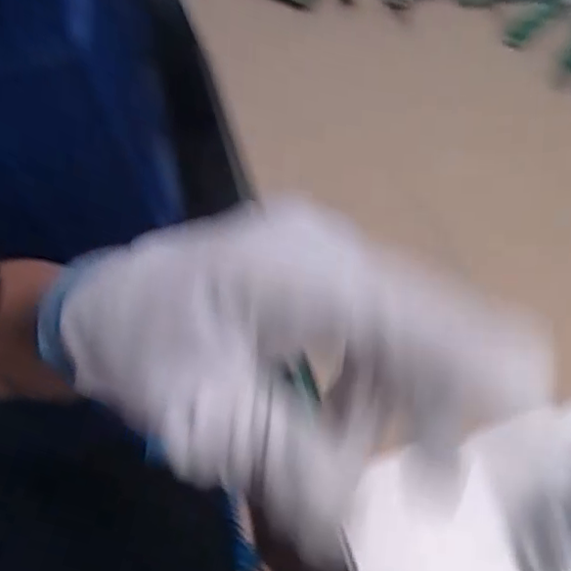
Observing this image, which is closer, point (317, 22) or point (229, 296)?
point (229, 296)

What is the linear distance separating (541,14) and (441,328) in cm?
39.1

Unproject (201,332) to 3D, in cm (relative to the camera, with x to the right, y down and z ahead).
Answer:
(-2.0, 1.2, 15.4)

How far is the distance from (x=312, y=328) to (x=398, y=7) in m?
0.374

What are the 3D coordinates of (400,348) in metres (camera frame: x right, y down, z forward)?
(0.027, 0.015, 0.141)

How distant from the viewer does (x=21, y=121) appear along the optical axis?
0.371 meters

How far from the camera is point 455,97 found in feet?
1.423

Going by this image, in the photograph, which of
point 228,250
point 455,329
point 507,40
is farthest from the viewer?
point 507,40

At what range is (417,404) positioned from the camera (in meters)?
0.150

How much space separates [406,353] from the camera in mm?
141

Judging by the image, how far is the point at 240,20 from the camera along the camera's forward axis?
0.512 metres

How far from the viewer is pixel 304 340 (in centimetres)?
14.4

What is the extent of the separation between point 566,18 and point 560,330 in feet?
0.747

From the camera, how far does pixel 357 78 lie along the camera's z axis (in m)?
0.474

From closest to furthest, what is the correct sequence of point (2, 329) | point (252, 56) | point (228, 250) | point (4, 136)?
point (228, 250) < point (2, 329) < point (4, 136) < point (252, 56)

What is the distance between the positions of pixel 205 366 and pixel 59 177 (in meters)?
0.279

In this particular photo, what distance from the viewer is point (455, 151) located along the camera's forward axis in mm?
459

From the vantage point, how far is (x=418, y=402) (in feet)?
0.493

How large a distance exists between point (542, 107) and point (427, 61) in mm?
82

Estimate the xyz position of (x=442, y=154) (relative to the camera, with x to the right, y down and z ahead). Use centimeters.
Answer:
(11.8, -9.6, 46.7)

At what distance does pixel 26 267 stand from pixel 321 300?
22.6cm

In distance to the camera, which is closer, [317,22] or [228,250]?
[228,250]

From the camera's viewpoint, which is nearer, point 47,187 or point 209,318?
point 209,318
